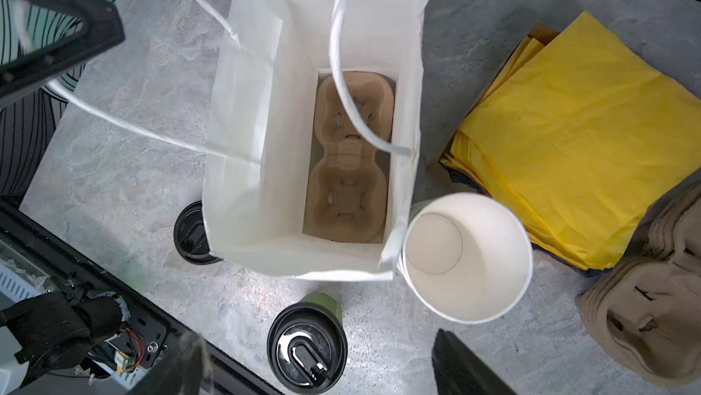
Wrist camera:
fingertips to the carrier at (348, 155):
301 millimetres
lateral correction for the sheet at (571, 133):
right
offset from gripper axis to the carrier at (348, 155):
right by 44 millimetres / down by 47 millimetres
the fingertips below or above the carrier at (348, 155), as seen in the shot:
below
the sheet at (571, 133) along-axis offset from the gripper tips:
273 millimetres
